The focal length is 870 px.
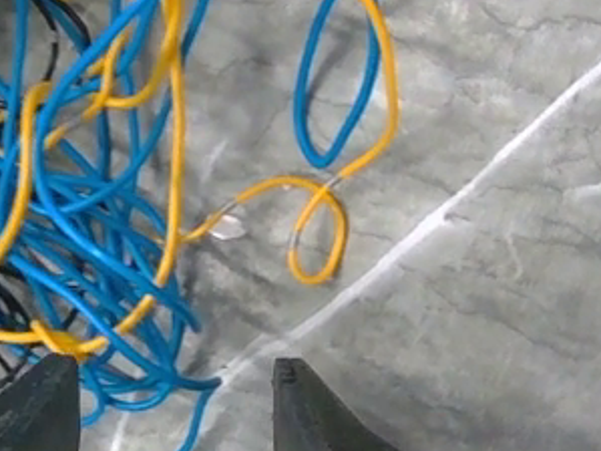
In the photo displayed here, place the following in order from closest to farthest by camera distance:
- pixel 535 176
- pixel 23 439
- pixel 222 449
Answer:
pixel 23 439
pixel 535 176
pixel 222 449

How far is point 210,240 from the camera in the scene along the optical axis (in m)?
0.17

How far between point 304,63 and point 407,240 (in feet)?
0.12

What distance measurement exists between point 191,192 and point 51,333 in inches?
1.60

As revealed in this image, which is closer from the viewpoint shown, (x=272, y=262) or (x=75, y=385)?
(x=75, y=385)

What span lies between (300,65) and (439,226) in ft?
0.12

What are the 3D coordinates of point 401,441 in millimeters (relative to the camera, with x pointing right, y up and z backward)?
(18, -40, -164)

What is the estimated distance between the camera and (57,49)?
17.9cm

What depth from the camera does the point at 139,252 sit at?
0.541 ft

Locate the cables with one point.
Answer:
(1, 186)

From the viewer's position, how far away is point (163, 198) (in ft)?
0.58

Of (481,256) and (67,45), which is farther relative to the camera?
(67,45)

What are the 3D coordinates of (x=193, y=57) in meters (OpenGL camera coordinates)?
(-0.021, 0.033, -0.173)

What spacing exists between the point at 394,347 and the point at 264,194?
0.04 meters

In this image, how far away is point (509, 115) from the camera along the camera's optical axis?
15.4 cm

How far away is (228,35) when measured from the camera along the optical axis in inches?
6.69

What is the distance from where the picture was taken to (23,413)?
0.11m

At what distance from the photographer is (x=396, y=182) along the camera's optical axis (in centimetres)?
16.1
